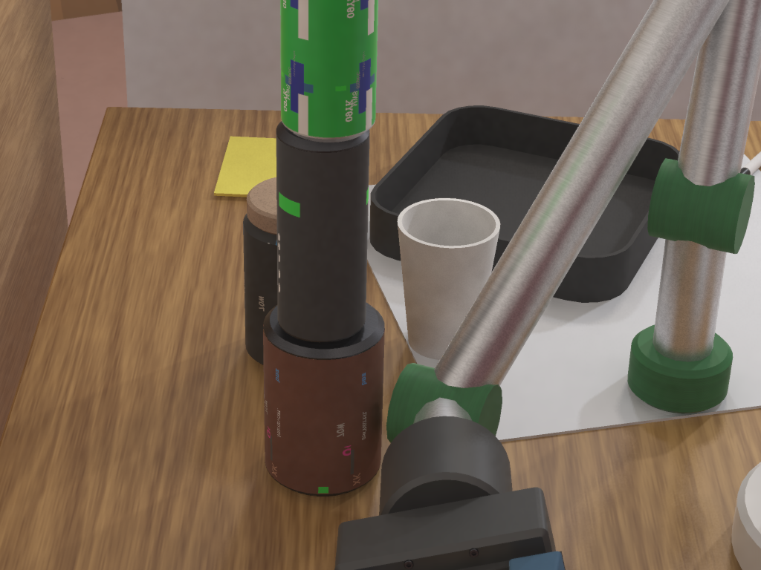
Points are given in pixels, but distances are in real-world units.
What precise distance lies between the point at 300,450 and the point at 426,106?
768 mm

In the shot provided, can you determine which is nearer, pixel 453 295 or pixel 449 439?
pixel 449 439

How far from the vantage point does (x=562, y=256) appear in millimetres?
1050

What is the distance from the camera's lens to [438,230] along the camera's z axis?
122.3cm

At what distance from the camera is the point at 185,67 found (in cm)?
174.8

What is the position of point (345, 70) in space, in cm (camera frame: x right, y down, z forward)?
(-1.9, -11.6, 93.7)

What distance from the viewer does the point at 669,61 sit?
3.436ft

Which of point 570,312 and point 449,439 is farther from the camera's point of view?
point 570,312

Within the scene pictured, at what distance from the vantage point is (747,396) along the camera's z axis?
118.5cm

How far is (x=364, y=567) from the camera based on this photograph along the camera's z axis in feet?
2.93

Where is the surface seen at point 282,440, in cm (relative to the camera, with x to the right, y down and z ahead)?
(-6.1, 9.6, 106.8)

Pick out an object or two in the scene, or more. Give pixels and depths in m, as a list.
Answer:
- cup (444, 269): 1.167 m

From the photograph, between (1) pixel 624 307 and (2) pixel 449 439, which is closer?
(2) pixel 449 439

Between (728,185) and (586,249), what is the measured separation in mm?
264

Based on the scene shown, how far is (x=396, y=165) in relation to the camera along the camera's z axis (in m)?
1.39

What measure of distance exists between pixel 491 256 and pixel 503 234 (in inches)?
7.31

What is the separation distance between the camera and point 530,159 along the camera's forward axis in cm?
147.7

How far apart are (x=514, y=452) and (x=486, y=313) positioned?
0.12 m
